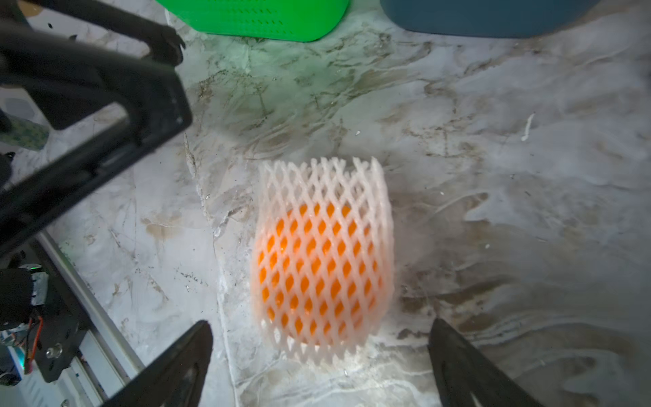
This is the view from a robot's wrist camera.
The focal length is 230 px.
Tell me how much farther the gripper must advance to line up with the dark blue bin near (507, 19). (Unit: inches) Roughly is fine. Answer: Approximately 5 in.
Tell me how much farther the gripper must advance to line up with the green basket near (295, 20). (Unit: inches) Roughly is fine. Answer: Approximately 6 in.
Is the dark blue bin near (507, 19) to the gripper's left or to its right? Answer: Right, I think.
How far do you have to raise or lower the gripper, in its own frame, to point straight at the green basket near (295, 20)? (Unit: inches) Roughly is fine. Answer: Move the gripper 5 in up.
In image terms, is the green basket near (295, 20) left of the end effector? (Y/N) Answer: Y
